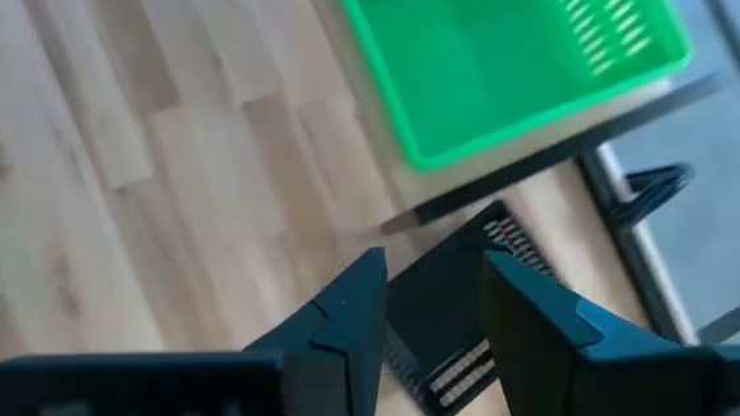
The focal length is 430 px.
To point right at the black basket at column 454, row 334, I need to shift four centimetres right and twenty centimetres down.
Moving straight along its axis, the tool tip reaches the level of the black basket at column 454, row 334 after twenty-two centimetres.
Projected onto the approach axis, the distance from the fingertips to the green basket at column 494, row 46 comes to seventeen centimetres.
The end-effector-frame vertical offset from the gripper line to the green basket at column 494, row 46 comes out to five centimetres up.
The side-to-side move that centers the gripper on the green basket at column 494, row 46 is five centimetres right.
